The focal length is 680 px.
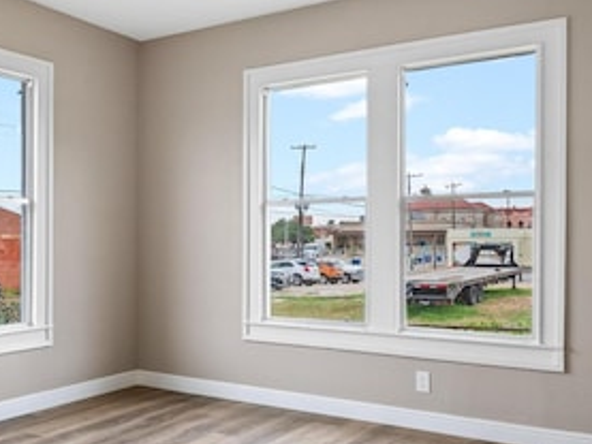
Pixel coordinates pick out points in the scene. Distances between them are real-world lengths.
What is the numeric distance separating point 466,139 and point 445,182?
0.29m

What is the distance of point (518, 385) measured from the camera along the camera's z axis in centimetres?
418

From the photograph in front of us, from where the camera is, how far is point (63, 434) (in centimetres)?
407

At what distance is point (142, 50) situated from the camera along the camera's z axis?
5.64m

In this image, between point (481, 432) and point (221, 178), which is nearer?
point (481, 432)

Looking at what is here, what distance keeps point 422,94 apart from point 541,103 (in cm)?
75

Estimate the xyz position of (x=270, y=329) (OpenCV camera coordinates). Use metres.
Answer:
(-0.20, 0.80, 5.03)

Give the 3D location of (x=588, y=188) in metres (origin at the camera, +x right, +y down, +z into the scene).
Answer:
(1.63, -0.18, 4.04)

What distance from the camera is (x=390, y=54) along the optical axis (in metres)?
4.65

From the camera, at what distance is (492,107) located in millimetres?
4403

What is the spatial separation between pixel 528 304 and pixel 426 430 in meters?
1.02

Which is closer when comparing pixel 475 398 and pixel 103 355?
pixel 475 398

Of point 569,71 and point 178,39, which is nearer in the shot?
point 569,71

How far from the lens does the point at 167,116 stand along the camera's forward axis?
5506 mm

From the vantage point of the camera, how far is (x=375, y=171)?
4700 millimetres

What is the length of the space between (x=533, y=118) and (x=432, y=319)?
138 cm

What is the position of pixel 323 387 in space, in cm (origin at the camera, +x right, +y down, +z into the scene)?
(18, 117, 481)

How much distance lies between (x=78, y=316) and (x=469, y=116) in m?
3.10

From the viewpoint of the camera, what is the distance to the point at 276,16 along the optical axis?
5.08 meters

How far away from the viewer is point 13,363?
4.46 m

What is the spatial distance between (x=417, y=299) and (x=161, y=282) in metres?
2.10
